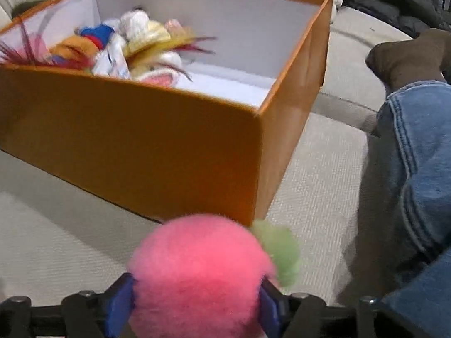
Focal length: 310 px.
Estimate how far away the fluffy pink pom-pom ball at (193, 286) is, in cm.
12.6
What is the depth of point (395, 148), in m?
0.20
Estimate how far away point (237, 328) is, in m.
0.12
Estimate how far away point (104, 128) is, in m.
0.17
